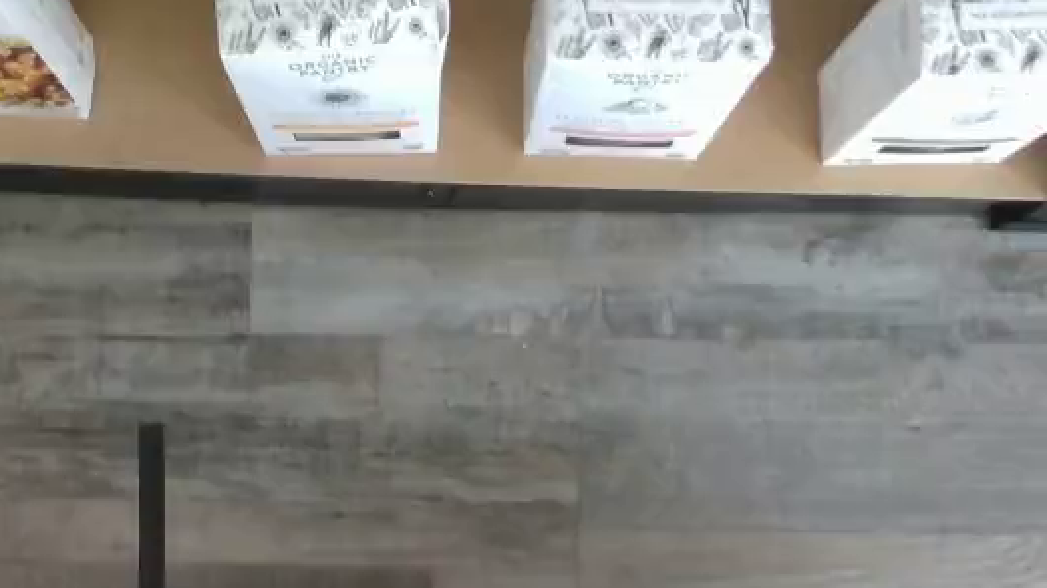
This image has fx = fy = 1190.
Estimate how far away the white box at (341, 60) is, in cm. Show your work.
Actual size: about 12.1 cm
Edges: (223, 60), (442, 60)
Apparent size = 442 - 223 = 219 px
Distance = focal length * actual size / apparent size = 1190 * 12.1 / 219 = 65.7 cm
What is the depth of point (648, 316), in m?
0.894
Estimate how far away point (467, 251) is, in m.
0.899
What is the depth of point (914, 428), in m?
0.890
